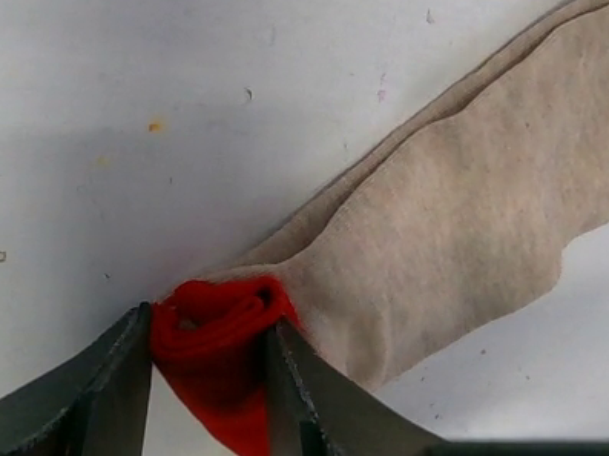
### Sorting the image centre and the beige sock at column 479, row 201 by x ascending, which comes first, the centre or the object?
the centre

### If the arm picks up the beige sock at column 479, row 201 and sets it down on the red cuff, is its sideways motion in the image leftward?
yes

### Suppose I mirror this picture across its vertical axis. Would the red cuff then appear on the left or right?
right

